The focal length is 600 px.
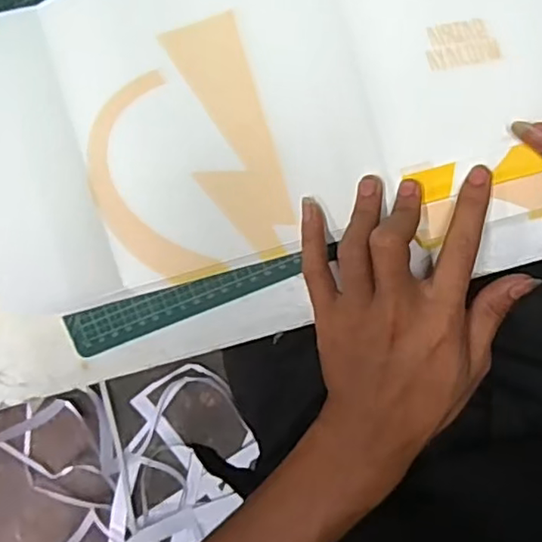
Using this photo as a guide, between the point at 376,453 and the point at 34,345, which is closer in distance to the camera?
the point at 376,453

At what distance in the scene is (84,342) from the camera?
0.410 metres

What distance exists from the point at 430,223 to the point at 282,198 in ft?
0.288

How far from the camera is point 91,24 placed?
352mm

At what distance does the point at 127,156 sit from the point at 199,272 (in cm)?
8.1

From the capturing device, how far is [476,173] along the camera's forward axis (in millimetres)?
315

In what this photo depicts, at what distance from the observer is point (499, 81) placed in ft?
1.014

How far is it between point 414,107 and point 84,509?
4.009 feet

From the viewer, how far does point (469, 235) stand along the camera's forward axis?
1.025 ft

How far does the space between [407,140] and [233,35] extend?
0.380 feet

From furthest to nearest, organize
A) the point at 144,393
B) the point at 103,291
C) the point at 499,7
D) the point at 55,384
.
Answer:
the point at 144,393, the point at 55,384, the point at 103,291, the point at 499,7

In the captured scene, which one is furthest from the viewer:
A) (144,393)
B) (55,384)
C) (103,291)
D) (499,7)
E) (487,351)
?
(144,393)

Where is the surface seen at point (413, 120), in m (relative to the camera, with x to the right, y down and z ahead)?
(0.080, -0.084, 0.325)

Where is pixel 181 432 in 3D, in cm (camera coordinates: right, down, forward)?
(-16.4, 30.2, 118.7)

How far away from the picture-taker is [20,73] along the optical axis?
1.201 ft

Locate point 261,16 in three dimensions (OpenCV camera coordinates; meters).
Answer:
(-0.005, -0.144, 0.332)

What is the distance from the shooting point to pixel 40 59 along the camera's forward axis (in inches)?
14.34

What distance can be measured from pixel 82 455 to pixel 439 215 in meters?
1.110

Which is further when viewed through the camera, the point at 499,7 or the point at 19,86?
the point at 19,86

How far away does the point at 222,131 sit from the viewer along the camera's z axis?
0.354 meters

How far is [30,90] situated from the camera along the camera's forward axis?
369 mm

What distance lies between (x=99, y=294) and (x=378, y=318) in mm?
179

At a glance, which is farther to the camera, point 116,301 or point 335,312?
point 116,301
